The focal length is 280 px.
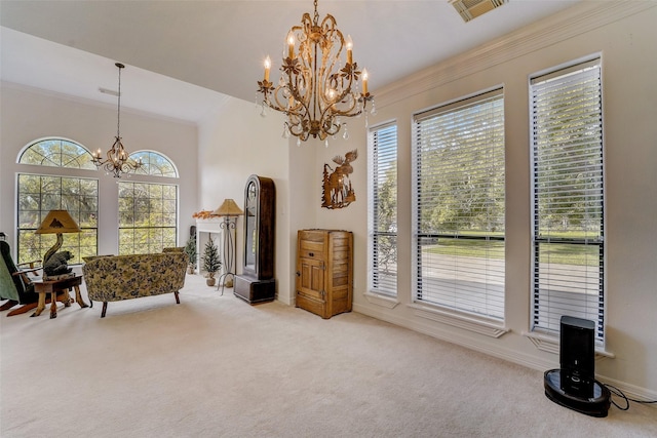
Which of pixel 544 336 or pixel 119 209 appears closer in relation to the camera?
pixel 544 336

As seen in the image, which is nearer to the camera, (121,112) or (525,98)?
(525,98)

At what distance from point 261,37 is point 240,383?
2956 millimetres

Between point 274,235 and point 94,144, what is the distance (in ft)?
15.7

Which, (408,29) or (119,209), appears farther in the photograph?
(119,209)

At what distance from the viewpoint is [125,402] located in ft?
6.46

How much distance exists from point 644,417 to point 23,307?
6655 millimetres

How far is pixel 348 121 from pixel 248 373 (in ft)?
10.8

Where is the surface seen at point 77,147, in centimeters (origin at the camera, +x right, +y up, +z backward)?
(-531, 152, -596)

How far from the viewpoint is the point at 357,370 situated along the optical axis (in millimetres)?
2391

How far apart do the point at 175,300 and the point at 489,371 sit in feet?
14.3

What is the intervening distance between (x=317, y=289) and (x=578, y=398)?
2.62m

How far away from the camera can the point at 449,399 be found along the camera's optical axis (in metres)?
2.00

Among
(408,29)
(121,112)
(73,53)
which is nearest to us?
(408,29)

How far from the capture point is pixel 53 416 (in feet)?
5.98

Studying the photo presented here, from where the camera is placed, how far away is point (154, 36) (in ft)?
8.29

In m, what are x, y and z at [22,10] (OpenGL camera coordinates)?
(-2.38, 1.62, -2.19)

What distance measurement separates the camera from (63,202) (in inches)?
229

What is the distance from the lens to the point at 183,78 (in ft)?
10.8

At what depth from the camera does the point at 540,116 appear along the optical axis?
2.46 metres

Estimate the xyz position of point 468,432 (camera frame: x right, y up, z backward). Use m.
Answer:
(0.84, -1.29, -1.70)

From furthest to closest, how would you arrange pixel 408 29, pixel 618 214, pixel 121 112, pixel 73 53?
pixel 121 112, pixel 73 53, pixel 408 29, pixel 618 214

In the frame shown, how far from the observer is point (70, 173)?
19.2 ft
